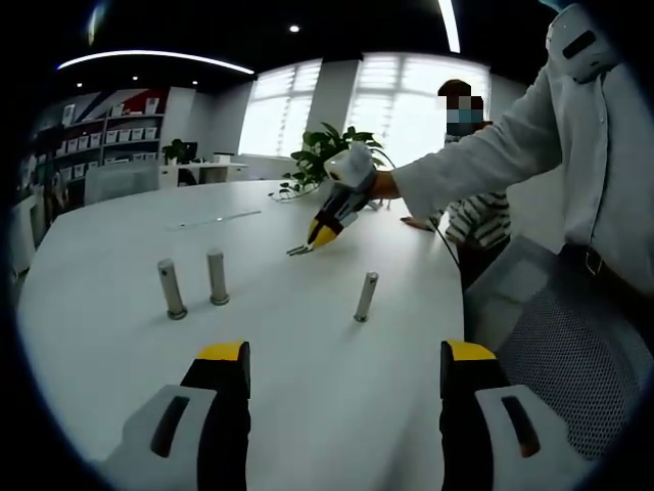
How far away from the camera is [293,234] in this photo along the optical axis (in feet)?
1.610

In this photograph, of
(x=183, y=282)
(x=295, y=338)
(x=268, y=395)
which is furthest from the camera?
(x=183, y=282)

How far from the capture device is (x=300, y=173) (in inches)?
33.11

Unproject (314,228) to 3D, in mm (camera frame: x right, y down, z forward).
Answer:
(-51, -39, 397)

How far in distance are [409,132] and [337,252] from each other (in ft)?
7.999

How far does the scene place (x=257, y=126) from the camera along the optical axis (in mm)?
3399

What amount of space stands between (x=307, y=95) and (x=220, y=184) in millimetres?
2806

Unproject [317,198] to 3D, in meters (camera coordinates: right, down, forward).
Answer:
(-0.116, -0.237, 0.990)

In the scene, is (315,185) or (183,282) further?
(315,185)

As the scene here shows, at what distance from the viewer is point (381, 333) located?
0.782 ft

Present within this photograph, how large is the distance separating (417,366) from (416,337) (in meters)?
0.050

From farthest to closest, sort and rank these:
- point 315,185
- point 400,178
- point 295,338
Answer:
point 315,185 → point 400,178 → point 295,338

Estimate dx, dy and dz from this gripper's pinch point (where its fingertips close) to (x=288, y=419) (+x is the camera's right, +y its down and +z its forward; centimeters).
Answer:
(-4.4, 7.0, 0.6)

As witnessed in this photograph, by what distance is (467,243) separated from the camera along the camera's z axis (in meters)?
0.718

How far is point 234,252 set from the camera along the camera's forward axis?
0.351 metres

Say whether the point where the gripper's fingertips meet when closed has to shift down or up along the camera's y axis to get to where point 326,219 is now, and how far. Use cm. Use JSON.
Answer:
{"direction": "up", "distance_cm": 11.3}

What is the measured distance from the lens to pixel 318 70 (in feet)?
8.514

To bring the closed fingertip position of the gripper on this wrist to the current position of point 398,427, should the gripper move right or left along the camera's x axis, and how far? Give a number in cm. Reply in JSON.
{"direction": "right", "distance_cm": 4.2}

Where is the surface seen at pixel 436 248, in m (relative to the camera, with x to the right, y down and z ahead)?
(0.293, -0.004, 0.622)

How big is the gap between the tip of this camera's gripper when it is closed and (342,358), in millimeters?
93

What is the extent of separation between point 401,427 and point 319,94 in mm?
3513

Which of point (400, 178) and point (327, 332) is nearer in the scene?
point (327, 332)

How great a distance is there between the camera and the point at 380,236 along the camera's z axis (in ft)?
1.984

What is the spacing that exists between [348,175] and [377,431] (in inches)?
13.57

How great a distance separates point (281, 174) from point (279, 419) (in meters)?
3.586

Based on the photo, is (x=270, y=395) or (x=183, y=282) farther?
(x=183, y=282)

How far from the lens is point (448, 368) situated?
0.268ft
